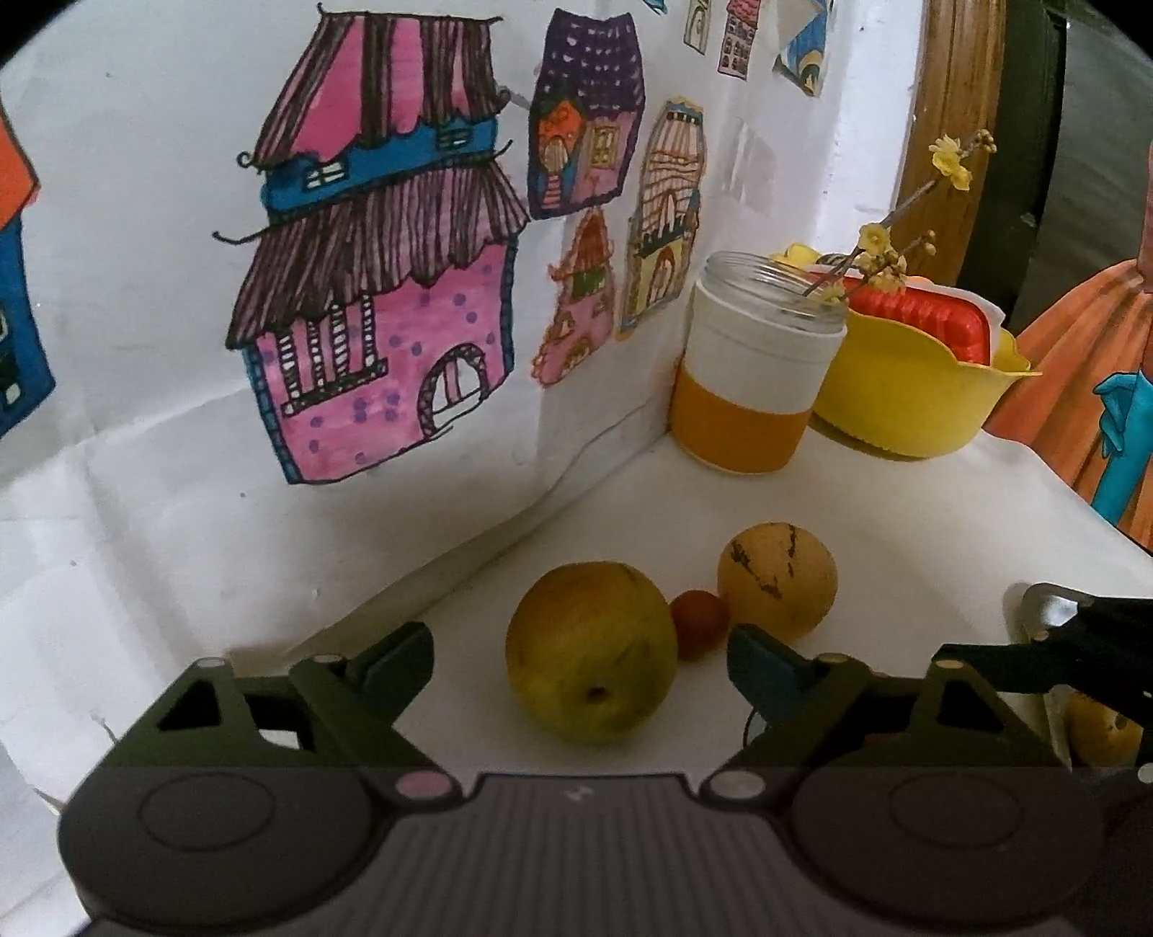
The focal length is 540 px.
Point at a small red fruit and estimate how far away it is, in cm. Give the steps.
Location: (699, 623)
Endpoints: (696, 590), (707, 654)
Span in pixels = sqrt((707 - 696)**2 + (654 - 590)**2) = 65 px
Physical span ~ 2.4 cm
Depth = focal length * physical span / span in pixels = 540 * 2.4 / 65 = 19.9 cm
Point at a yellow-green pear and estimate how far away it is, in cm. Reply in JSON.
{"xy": [591, 652], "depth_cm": 13.4}
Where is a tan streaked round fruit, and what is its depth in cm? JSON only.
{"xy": [778, 579], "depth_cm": 17.6}
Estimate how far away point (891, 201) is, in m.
0.369
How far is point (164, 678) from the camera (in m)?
0.093
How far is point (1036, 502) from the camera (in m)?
0.317
